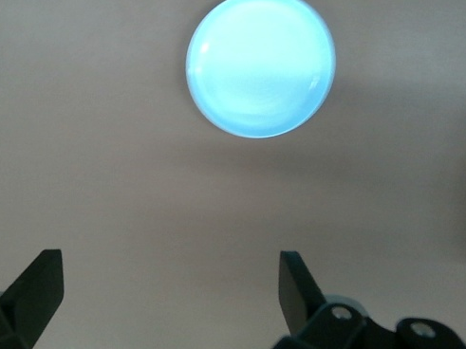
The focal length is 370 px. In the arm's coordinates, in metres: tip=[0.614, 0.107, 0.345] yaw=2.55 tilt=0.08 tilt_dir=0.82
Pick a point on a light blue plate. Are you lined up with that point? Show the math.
Light blue plate: at (261, 60)
Going straight down, the gripper lands at: (189, 136)
Gap right in the picture ≈ 0.096 m
Gap up in the picture ≈ 0.101 m
Picture right, in the arm's axes = (cos(yaw), sin(yaw)) = (cos(2.55), sin(2.55)) = (-0.830, 0.558)
Picture up, in the arm's axes = (-sin(yaw), cos(yaw)) = (-0.558, -0.830)
Move = gap right · picture right + gap up · picture up = 0.096 · (-0.830, 0.558) + 0.101 · (-0.558, -0.830) = (-0.136, -0.030) m
New position = tip + move = (0.614, 0.107) + (-0.136, -0.030) = (0.478, 0.077) m
Distance to move = √((-0.136)² + (-0.030)²) = 0.139 m
Lined up (within 0.02 m)? 0.139 ≥ 0.02, so no
